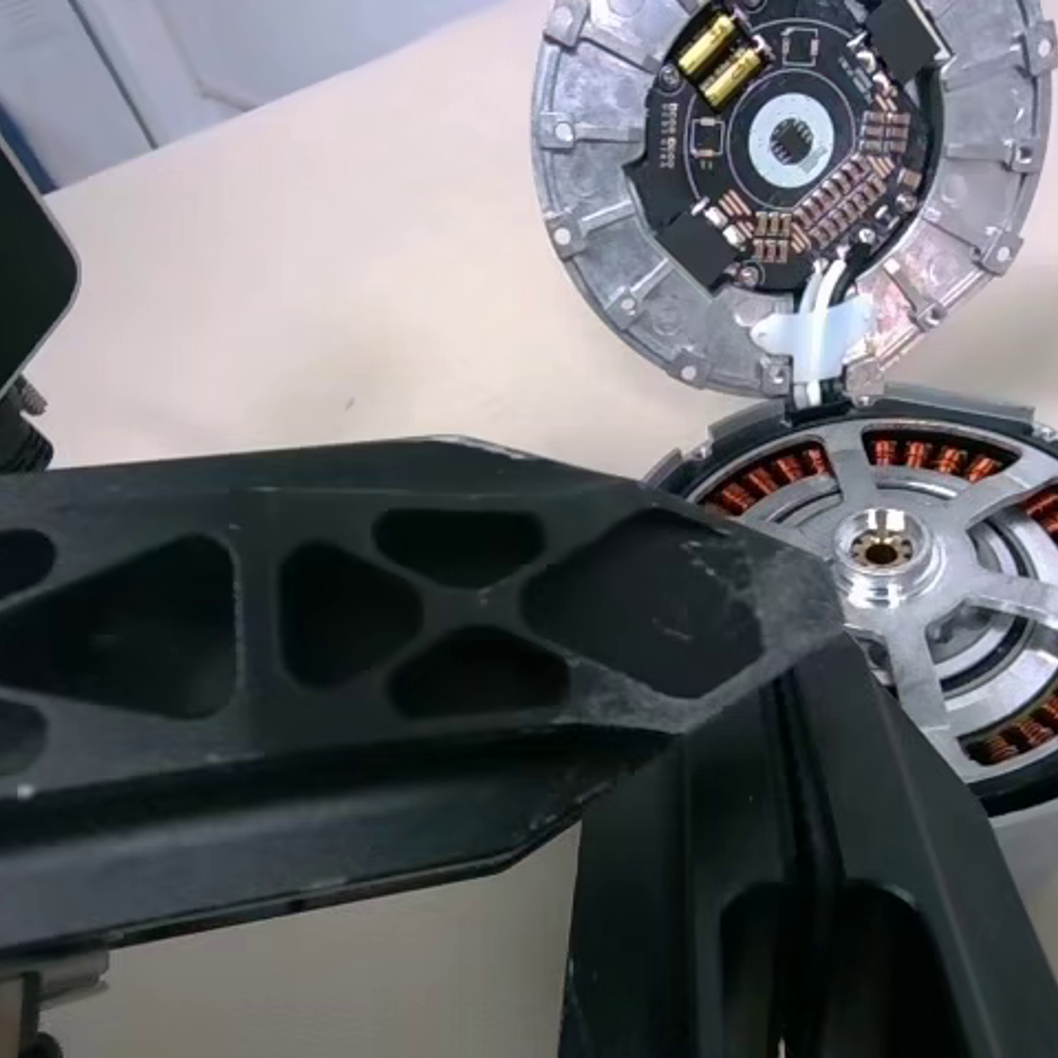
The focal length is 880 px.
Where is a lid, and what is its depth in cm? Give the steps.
Position in the image: (781, 181)
Opposite edges: (543, 202), (1030, 202)
Span in pixels = 1030 - 543 = 487 px
Actual span ≈ 8.3 cm
Distance = focal length × actual span / span in pixels = 880 × 8.3 / 487 = 15.0 cm
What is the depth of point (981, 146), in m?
0.146
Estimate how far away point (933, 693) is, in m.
0.120
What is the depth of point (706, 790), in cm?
6.4
